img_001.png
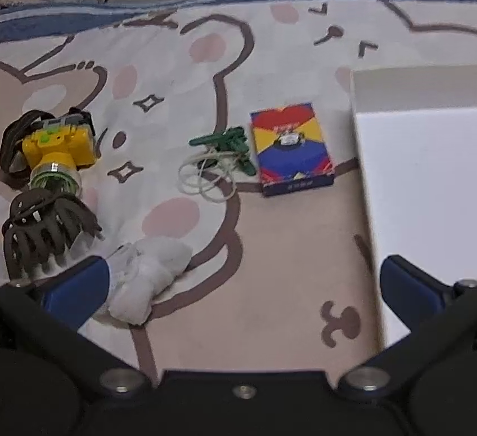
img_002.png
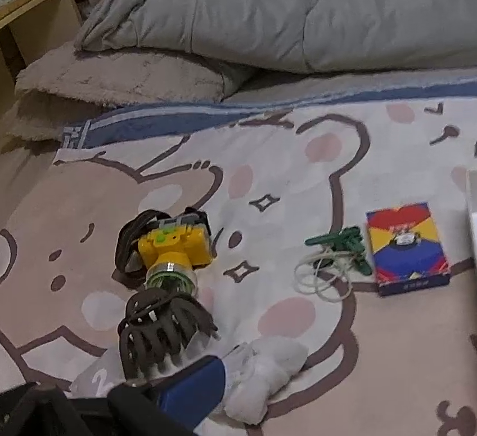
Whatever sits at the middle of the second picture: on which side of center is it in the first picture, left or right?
left
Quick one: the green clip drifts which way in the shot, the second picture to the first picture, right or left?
left
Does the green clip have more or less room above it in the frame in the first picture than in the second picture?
less
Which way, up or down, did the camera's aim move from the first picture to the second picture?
up
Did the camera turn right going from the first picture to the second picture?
no
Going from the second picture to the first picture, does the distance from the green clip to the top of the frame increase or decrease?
decrease
